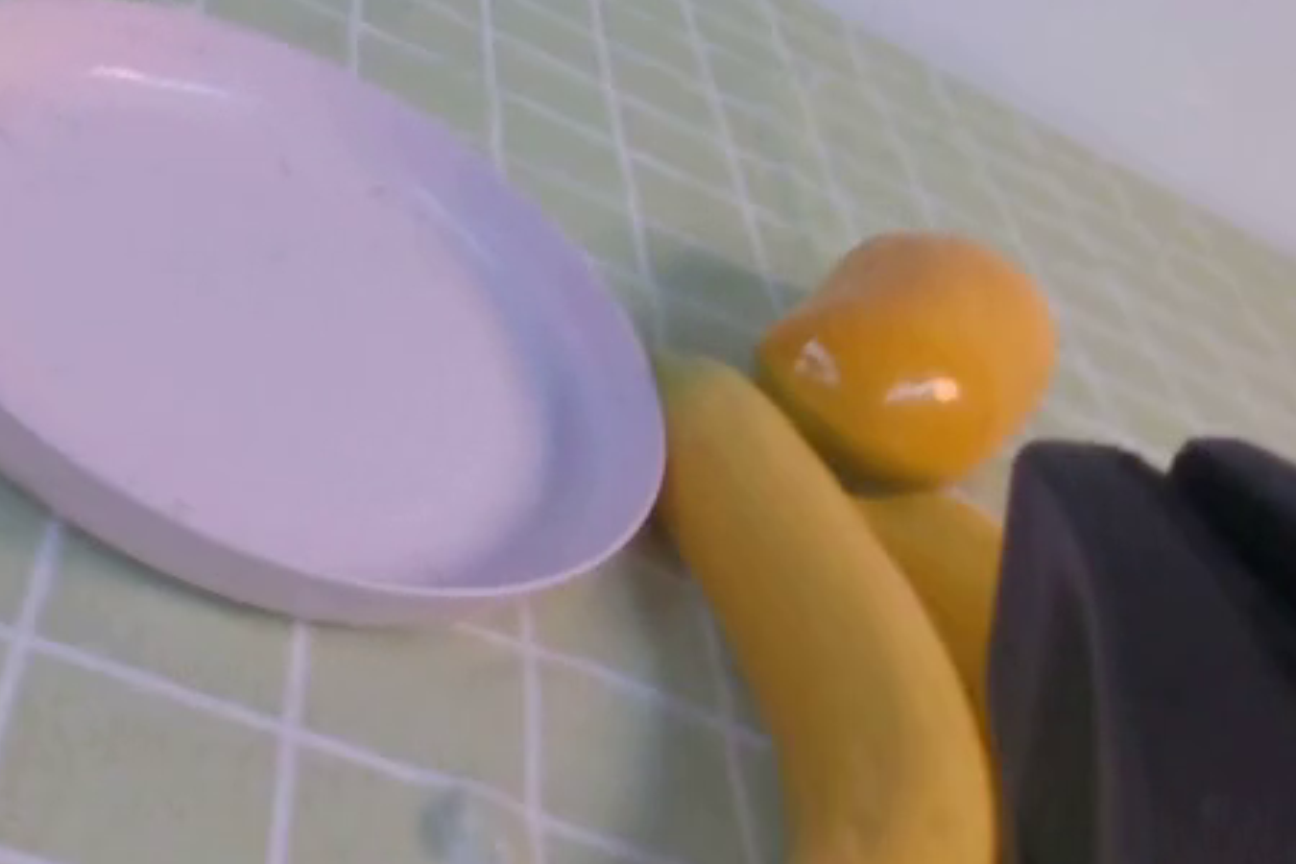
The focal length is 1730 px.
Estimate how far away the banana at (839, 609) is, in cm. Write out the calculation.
Real span ≈ 3.7 cm
Edge pixels: (736, 648), (906, 585)
Span in the image = √((906 - 736)² + (648 - 585)²) = 181 px
Distance from the camera = focal length × real span / span in the image = 1730 × 3.7 / 181 = 35.4 cm
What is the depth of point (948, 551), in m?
0.400
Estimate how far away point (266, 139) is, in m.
0.441
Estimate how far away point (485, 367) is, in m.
0.409
